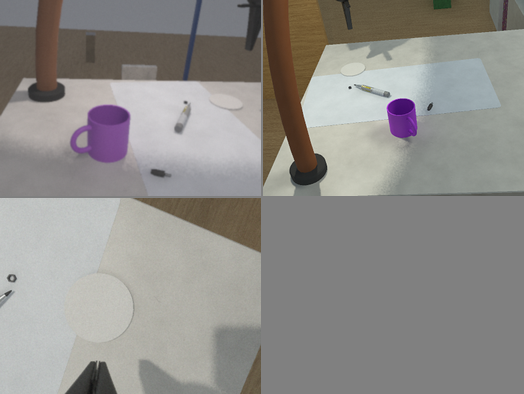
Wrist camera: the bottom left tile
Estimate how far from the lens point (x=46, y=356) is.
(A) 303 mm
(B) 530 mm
A
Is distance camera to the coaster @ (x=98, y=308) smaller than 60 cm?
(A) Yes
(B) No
A
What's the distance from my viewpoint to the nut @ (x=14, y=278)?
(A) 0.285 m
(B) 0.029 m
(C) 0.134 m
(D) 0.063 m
A
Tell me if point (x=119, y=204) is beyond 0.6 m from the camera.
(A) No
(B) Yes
A
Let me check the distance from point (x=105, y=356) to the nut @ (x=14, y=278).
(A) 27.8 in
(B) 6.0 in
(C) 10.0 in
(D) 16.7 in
B
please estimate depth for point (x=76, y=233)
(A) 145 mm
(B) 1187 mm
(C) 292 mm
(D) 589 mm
C
